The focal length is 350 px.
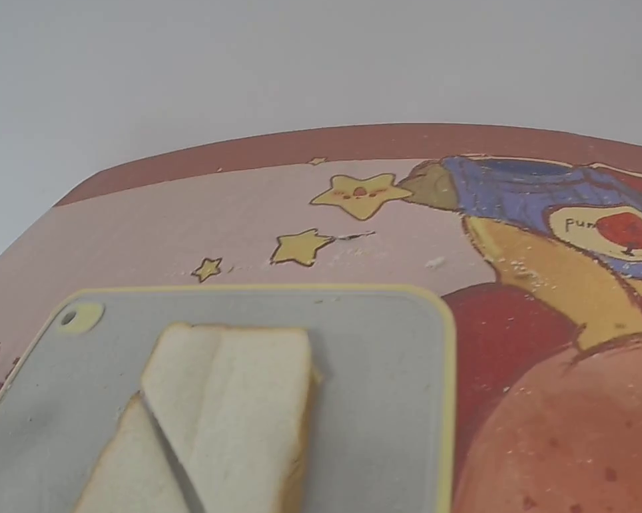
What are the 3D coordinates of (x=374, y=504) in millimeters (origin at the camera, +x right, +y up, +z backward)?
(15, -73, -84)

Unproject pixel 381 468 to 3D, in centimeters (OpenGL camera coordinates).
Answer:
(1.8, -6.5, -9.3)

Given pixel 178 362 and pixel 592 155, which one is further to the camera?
pixel 592 155

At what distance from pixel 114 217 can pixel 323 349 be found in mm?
305

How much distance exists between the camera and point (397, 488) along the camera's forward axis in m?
0.086

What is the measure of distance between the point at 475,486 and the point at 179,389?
0.363ft

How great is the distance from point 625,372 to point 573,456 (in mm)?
46

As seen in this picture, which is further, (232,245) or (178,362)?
(232,245)

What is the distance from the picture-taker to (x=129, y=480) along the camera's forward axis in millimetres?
95

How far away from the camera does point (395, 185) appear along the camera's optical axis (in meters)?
0.247

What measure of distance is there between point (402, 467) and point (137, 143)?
0.552 meters

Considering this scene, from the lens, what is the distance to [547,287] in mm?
143

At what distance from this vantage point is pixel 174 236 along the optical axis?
0.260 m

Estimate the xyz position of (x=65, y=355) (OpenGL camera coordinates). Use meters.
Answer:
(-0.155, -0.050, -0.178)

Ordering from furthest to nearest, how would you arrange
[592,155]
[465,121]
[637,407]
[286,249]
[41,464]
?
[465,121]
[592,155]
[286,249]
[41,464]
[637,407]

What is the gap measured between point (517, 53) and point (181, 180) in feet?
1.135

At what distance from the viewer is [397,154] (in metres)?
0.292

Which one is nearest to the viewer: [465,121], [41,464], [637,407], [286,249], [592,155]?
[637,407]

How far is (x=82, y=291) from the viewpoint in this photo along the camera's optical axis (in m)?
0.229

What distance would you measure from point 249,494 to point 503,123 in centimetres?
37.1

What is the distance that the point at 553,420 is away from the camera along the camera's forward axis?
94 millimetres

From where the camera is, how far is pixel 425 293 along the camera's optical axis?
151mm
